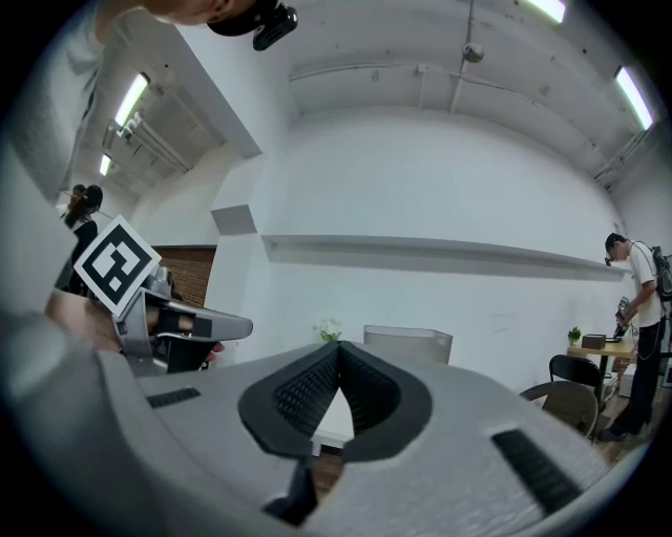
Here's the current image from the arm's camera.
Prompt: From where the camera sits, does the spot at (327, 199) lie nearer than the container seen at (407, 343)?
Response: nope

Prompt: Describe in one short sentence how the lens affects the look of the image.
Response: The wide-angle fisheye lens bends straight lines and leaves dark, rounded corners.

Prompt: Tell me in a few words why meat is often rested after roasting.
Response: So it keeps its juices.

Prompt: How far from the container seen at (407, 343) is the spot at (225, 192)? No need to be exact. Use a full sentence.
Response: Going straight from the spot at (225, 192) to the container seen at (407, 343) covers 1.49 m.

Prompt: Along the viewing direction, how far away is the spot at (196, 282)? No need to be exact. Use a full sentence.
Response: From the look of it, the spot at (196, 282) is 1.28 m from the camera.

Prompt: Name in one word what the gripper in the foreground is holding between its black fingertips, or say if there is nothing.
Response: Nothing

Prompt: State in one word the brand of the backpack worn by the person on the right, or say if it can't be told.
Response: Unknown

